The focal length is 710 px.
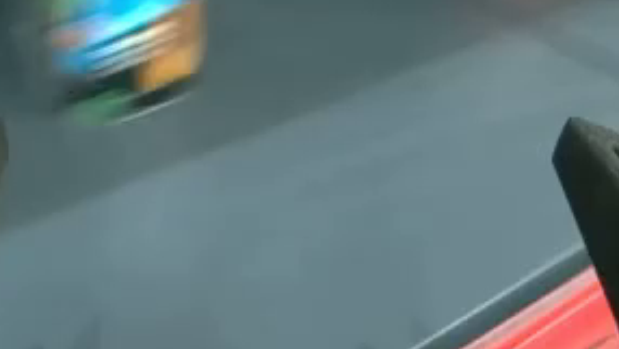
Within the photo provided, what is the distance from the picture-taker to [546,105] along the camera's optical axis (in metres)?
0.32

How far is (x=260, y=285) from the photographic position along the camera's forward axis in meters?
0.23

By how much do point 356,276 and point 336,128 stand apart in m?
0.08

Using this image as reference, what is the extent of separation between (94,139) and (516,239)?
0.17 metres

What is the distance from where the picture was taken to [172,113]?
0.29 metres

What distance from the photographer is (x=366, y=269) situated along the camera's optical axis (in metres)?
0.24

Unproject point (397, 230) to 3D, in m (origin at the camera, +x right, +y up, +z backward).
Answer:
(0.030, -0.020, -0.253)

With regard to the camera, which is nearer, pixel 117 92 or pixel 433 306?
pixel 433 306

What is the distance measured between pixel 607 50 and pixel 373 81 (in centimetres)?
11.9

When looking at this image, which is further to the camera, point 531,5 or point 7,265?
point 531,5

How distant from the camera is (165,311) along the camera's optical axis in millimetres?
220

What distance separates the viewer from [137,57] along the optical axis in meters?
0.28

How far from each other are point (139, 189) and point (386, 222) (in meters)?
0.09

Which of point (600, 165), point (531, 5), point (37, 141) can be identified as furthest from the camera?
point (531, 5)

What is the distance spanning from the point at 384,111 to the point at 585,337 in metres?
0.12

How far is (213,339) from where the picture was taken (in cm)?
21.3

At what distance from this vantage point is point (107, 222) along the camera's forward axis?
9.73 inches

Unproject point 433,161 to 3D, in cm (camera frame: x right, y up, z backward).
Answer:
(4.7, 0.5, -28.3)

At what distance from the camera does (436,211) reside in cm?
26.2

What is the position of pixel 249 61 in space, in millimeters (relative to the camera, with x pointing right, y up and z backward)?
(-28, 52, -326)

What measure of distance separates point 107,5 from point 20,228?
0.09 metres

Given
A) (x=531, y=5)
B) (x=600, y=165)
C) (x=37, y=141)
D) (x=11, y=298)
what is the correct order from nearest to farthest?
(x=600, y=165) → (x=11, y=298) → (x=37, y=141) → (x=531, y=5)

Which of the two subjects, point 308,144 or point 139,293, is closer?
point 139,293
